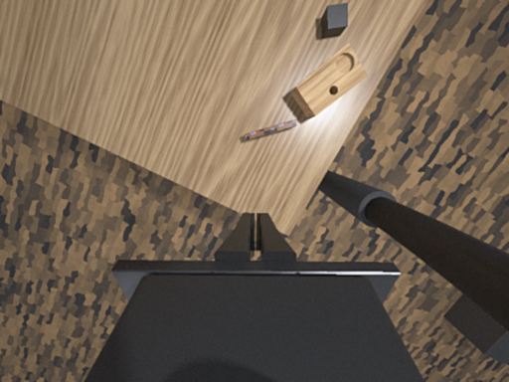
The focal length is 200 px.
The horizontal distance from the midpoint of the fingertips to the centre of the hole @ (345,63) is 9.7 inches.
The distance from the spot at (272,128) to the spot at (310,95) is 3.6 inches.
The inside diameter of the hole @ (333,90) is 0.7 inches.
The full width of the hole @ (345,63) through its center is 1.3 inches.
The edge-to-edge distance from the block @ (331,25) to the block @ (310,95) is 1.3 inches.
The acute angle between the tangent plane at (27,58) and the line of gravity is 90°.
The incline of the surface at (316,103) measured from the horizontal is 0°.
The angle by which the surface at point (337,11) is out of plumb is 90°.
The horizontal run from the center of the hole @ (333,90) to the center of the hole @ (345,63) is 1.9 inches.
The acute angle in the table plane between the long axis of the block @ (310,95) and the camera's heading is 49°.
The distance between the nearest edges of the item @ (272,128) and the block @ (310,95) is 1.1 inches.
